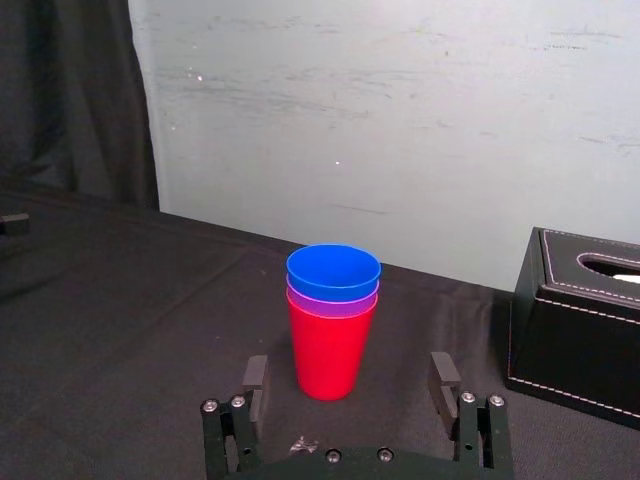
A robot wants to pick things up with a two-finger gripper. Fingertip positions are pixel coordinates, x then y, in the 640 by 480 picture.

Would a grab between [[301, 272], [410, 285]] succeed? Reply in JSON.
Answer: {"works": false, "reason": "slips"}

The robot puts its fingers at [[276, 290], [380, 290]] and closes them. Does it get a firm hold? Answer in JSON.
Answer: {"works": true}

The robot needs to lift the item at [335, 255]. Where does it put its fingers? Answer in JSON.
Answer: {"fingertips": [[271, 294], [391, 303]]}

